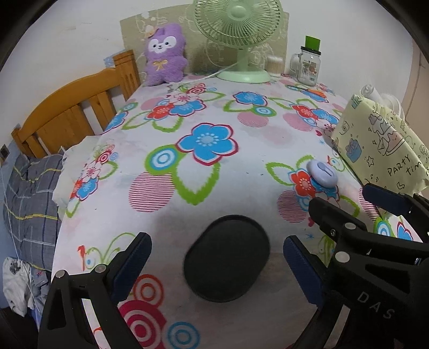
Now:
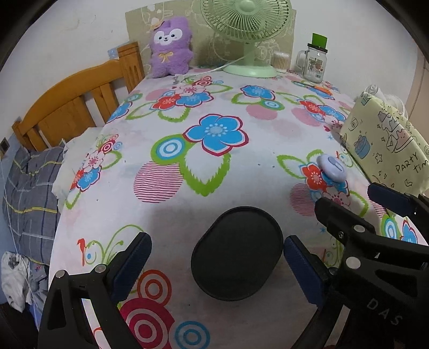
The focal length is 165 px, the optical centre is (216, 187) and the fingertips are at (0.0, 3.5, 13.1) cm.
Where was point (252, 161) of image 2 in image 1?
[241, 169]
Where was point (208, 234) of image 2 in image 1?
[199, 241]
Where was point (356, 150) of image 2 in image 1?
[347, 154]
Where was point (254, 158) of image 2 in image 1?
[243, 167]
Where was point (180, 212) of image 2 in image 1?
[171, 221]
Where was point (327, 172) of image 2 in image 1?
[316, 178]
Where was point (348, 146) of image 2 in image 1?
[340, 150]
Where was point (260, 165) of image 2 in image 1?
[249, 173]
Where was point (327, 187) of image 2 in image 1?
[316, 193]
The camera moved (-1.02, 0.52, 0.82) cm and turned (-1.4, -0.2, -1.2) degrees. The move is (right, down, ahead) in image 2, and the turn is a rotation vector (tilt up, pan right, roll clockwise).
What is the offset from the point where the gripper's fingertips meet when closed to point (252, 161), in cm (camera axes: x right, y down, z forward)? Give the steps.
Match in image 1: (241, 169)
Lens distortion: small
Corrected for the turn = (241, 169) rotated by (1.4, 0.2, 1.2) degrees = (242, 165)
Shift in x = 242 - 252 = -10 px
Pixels from centre = 242 - 216 = 26 px
Depth = (focal length · move right - pixels from centre · move ahead) / shift = (165 · (-1.02) - 26 · 0.82) / (-10) = (-168.3 - 21.32) / (-10) = -189.62 / (-10) = 19.0 cm
Right of the camera ≈ 4.3 cm
Down from the camera ≈ -3.1 cm
Offset = (right, down, depth) - fingertips = (4.3, -3.1, 19.0) - (0.0, 3.5, 13.1) = (4.3, -6.6, 5.9) cm
Between the fingers? no
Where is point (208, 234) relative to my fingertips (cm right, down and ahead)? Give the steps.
Match in image 1: (199, 241)
Lens distortion: too large to triangulate
Estimated depth ≈ 12.1 cm
Right of the camera ≈ -0.6 cm
Down from the camera ≈ 3.6 cm
Offset = (right, down, depth) - fingertips = (-0.6, 3.6, 12.1) - (0.0, 3.5, 13.1) = (-0.6, 0.1, -1.0) cm
Between the fingers? yes
